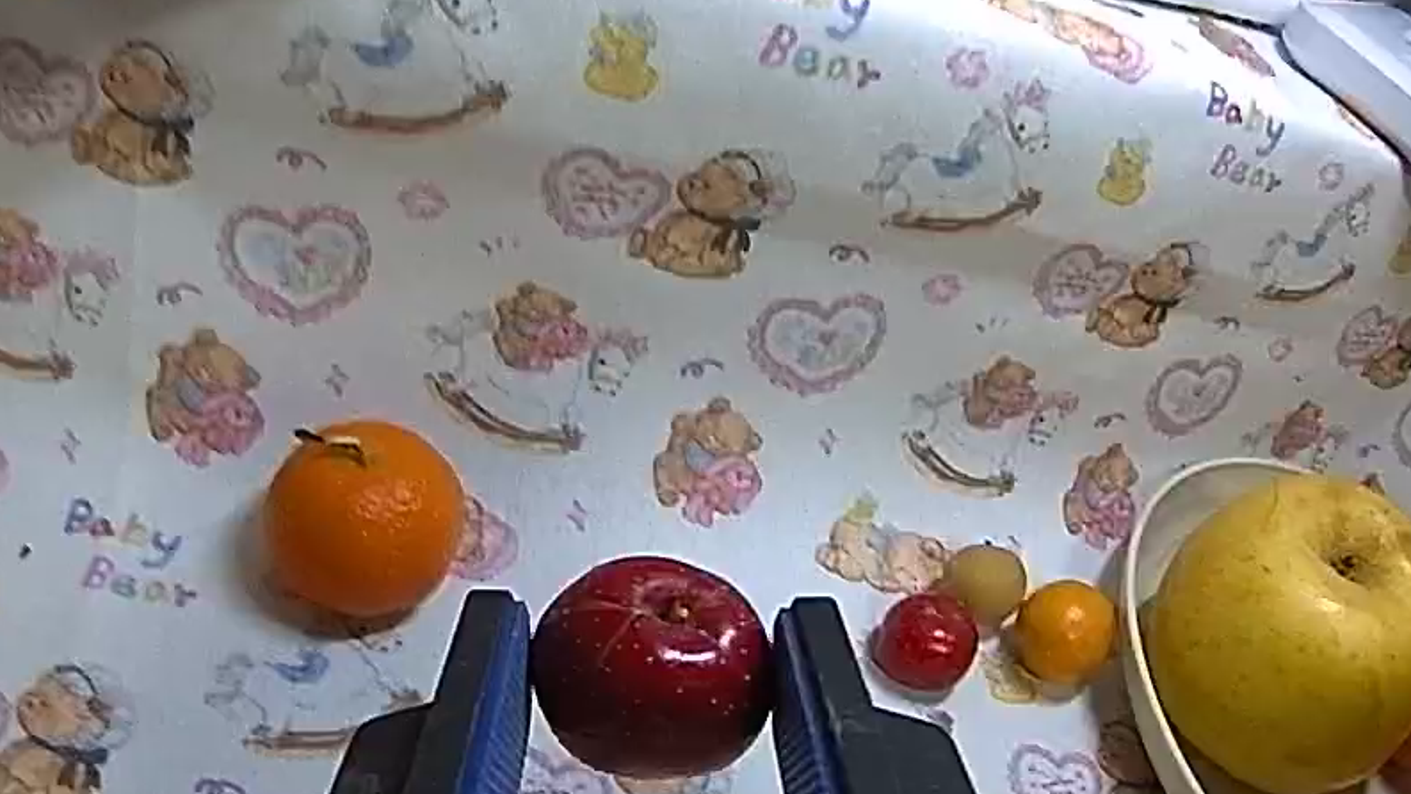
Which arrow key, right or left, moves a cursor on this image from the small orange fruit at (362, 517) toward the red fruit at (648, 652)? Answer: Right.
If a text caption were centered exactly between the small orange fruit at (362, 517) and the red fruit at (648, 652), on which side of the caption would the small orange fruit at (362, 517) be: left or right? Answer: Left.
